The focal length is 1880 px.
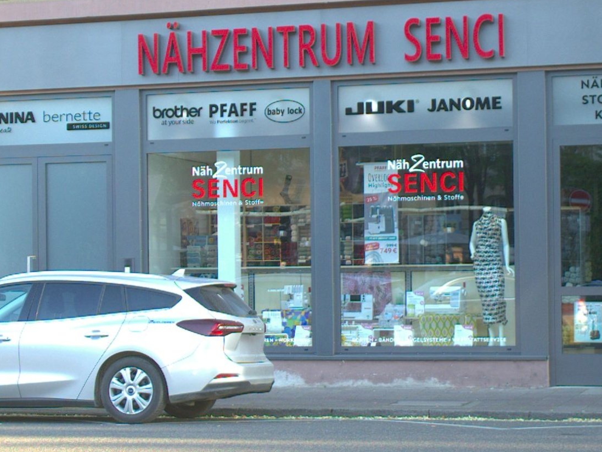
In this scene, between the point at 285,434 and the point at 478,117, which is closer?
the point at 285,434

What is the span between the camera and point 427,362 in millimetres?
21442

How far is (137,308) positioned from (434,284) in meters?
5.95

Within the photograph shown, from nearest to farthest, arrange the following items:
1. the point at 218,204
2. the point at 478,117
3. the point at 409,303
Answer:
the point at 478,117 → the point at 409,303 → the point at 218,204

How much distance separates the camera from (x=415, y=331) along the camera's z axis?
864 inches

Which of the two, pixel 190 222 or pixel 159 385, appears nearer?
pixel 159 385

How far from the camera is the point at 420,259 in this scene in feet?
80.7

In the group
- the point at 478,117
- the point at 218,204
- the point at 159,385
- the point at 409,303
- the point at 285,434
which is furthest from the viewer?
the point at 218,204

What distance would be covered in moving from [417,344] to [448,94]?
289 cm

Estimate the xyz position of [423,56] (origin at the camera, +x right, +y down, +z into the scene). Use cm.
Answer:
(140, -191, 2150)

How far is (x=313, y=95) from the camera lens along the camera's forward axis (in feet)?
72.3

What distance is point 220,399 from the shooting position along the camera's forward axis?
17.8 m

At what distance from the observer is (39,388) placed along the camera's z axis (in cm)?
1800

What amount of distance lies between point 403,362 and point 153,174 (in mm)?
3788

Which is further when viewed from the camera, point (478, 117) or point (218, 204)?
point (218, 204)

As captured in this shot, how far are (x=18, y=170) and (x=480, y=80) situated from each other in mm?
5856

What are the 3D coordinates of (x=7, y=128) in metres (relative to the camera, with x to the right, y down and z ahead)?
(-3.65, -1.21, 23.35)

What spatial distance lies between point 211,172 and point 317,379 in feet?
9.05

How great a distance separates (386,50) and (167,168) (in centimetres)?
340

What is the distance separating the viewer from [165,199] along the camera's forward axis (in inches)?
910

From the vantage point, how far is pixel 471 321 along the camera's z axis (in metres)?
22.3

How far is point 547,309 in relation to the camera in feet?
69.2

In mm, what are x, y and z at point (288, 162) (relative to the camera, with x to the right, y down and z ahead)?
(-168, -857, 25626)
